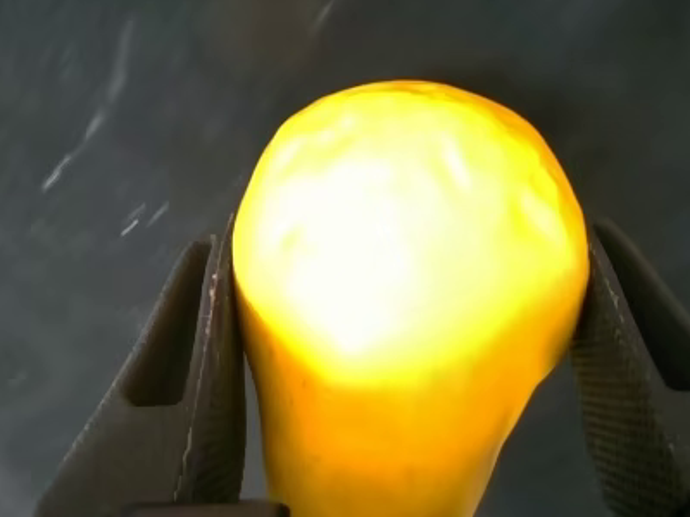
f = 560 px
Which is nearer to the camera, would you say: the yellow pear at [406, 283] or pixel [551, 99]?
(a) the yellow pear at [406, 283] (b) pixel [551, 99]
(a)
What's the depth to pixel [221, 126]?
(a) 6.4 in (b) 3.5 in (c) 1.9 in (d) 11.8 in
(a)
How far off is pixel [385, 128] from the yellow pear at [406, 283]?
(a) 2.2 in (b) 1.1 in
(b)
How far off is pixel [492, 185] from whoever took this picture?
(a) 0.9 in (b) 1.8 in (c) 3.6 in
(c)
